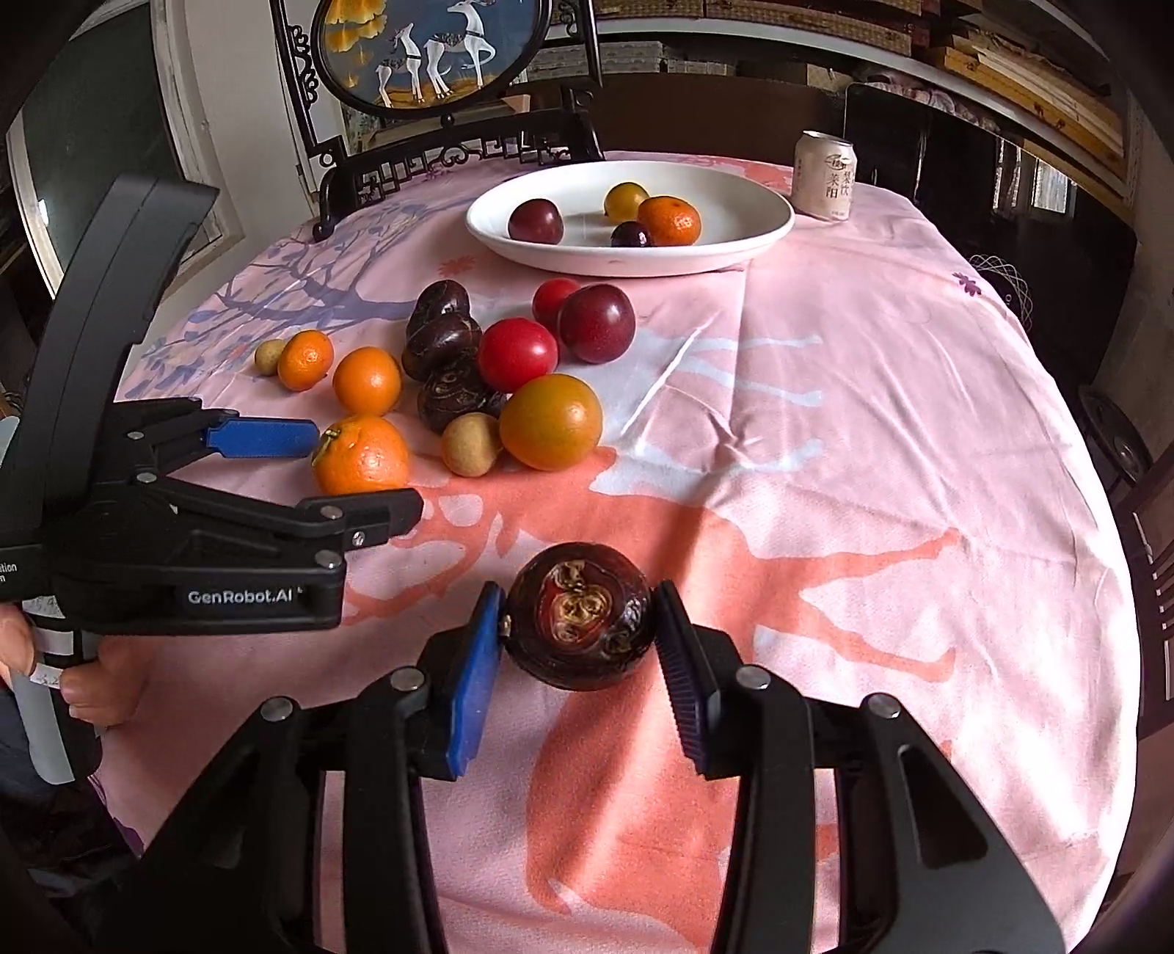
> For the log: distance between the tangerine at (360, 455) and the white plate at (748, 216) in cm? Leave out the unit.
34.8
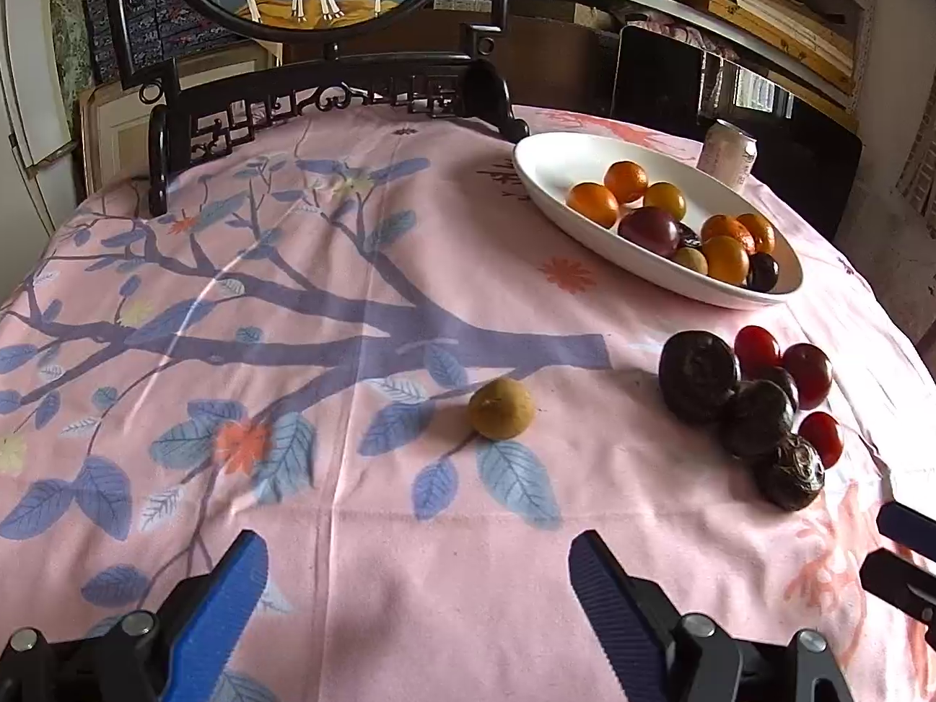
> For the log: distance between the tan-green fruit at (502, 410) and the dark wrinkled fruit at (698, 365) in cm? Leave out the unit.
10.2
